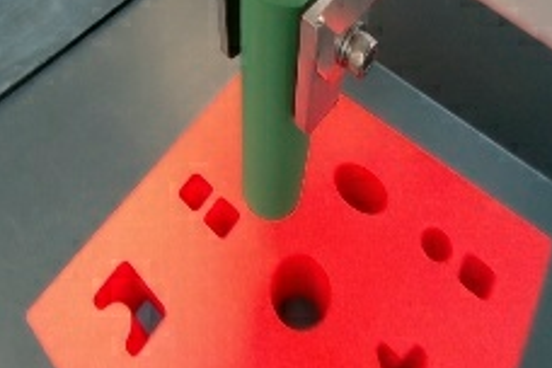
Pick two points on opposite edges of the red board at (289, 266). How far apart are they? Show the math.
Real span: about 29.1 cm
Edges: (69, 266), (545, 266)
Span in the image = 545 - 69 = 476 px
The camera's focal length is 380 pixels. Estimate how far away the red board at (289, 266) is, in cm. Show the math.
Depth = focal length * real span / span in the image = 380 * 29.1 / 476 = 23.2 cm
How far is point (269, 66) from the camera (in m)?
0.133
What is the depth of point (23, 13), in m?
0.389
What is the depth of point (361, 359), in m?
0.203
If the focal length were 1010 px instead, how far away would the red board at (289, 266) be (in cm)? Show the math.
Depth = focal length * real span / span in the image = 1010 * 29.1 / 476 = 61.7 cm
